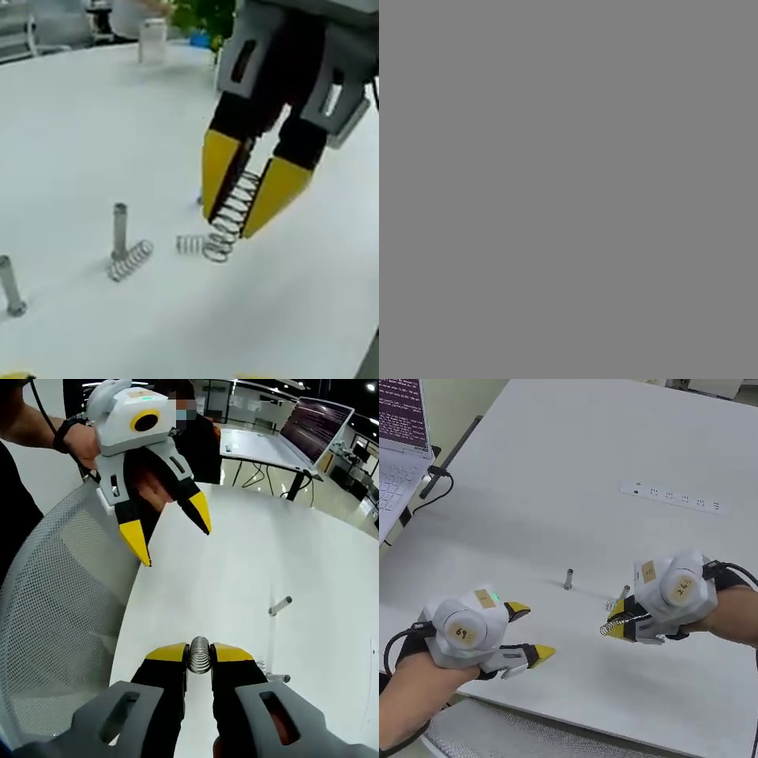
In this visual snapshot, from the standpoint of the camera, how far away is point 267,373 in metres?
0.24

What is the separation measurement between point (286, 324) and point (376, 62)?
22.2 centimetres

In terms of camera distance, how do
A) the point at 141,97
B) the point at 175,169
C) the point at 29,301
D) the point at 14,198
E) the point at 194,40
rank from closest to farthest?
the point at 29,301, the point at 14,198, the point at 175,169, the point at 141,97, the point at 194,40

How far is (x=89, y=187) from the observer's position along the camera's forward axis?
0.43m

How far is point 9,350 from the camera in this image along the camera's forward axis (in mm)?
227

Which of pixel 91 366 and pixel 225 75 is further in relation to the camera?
pixel 91 366

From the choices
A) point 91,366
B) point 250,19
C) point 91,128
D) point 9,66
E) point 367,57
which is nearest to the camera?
point 367,57

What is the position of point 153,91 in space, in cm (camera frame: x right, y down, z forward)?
(-8.0, -23.3, 82.4)

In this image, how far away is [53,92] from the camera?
2.500 ft

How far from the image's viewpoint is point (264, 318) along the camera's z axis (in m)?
0.29

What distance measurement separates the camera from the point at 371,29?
6.05 inches

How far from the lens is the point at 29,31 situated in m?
2.70

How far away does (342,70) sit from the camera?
164mm

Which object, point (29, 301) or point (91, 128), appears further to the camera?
point (91, 128)

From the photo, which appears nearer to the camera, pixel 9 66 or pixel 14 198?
pixel 14 198

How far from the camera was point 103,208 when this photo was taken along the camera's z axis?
40.1cm

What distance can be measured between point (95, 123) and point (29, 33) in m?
2.71

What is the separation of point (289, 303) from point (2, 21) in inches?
123.54

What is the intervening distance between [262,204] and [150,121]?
1.640 ft

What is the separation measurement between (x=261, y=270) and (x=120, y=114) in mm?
441

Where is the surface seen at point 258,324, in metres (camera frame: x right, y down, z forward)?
(0.061, 0.112, 0.286)

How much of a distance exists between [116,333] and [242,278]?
132mm

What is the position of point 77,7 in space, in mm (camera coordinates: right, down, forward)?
(-766, -1337, 2283)
